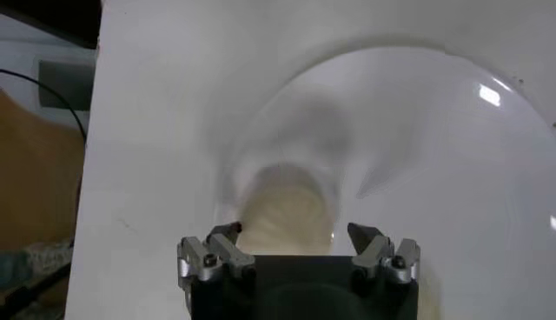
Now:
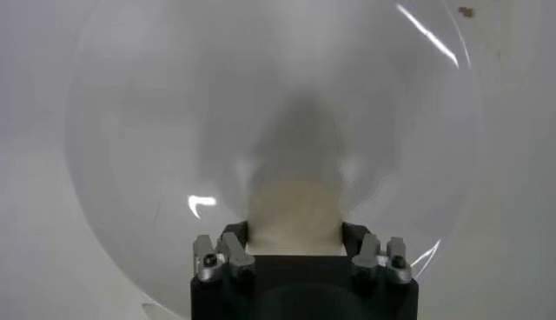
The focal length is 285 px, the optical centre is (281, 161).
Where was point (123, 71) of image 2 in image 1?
[263, 170]
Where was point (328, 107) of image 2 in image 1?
[432, 206]
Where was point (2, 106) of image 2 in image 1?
[157, 188]
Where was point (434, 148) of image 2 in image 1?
[531, 250]
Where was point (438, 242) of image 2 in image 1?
out of view
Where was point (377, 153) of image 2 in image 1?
[474, 250]
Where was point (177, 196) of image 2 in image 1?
hidden
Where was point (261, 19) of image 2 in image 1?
[378, 129]
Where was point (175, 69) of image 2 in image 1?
[302, 167]
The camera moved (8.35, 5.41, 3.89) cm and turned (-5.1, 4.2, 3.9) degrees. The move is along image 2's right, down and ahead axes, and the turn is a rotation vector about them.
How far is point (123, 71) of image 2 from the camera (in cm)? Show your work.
Same point in image 1: (263, 170)
Lens distortion: small
Corrected for the turn = (263, 170) rotated by (5.1, -4.2, -3.9) degrees = (242, 147)
Parallax in x = 242 - 123 = 119 px
Pixels from centre = 242 - 281 = -39 px
Depth = (focal length * move right - pixels from centre * move ahead) / parallax = (285 * 8.35 - (-39) * 3.89) / 119 = (2379.75 - (-151.71)) / 119 = 2531.46 / 119 = 21.3 cm
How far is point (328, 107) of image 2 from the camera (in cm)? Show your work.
Same point in image 1: (432, 206)
Lens distortion: small
Corrected for the turn = (432, 206) rotated by (5.1, -4.2, -3.9) degrees = (407, 170)
Parallax in x = 407 - 328 = 79 px
Pixels from centre = 407 - 281 = 126 px
Depth = (focal length * move right - pixels from centre * move ahead) / parallax = (285 * 8.35 - 126 * 3.89) / 79 = (2379.75 - 490.14) / 79 = 1889.61 / 79 = 23.9 cm
